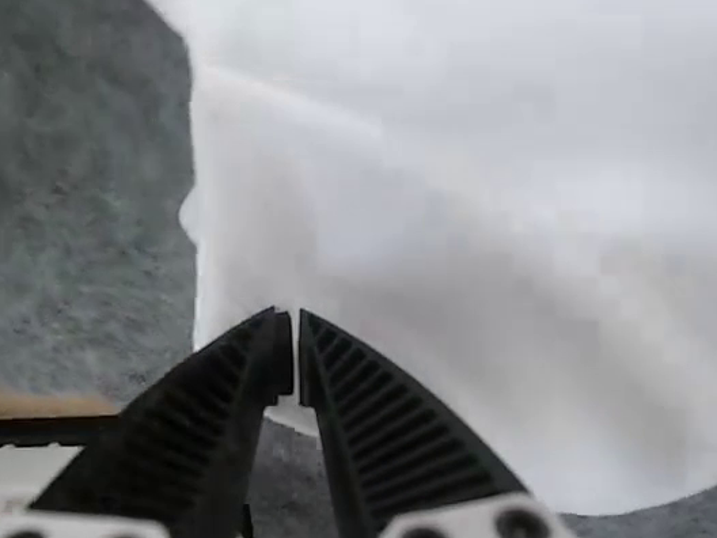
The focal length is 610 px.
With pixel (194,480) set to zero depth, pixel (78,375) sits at 3.0 inches.
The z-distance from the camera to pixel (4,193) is 5.1 inches.
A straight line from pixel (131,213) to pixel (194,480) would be 2.6 inches long.
